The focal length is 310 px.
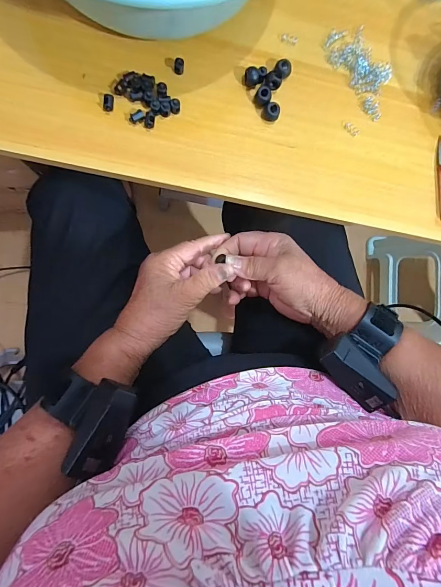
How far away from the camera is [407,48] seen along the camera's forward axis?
359mm

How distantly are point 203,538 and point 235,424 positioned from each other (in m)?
0.084

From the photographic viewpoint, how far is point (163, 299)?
29.2 cm

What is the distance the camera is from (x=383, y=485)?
153 millimetres

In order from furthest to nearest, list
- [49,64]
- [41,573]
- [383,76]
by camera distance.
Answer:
[383,76], [49,64], [41,573]

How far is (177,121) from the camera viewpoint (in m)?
0.326

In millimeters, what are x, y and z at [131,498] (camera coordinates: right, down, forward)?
(-47, 110, 168)

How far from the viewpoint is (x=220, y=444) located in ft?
0.649

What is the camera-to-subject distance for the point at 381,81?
34.8 cm

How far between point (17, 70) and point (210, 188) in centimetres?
21.8

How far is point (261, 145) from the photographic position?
1.109 ft

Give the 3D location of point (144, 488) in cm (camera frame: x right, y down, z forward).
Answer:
(-4.1, 10.6, 17.0)

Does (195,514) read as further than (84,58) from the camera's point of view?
No

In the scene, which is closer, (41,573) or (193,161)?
(41,573)

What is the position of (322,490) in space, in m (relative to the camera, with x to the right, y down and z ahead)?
(0.053, 0.103, 0.164)

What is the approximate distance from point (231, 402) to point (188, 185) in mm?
220

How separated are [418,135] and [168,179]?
0.949 ft

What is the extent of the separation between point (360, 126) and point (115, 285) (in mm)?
325

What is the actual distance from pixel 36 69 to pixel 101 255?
0.619 feet

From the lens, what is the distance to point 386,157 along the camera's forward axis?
0.355 meters

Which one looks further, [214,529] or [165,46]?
[165,46]

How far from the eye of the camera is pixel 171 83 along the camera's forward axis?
0.324m

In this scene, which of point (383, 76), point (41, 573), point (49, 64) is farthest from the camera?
point (383, 76)
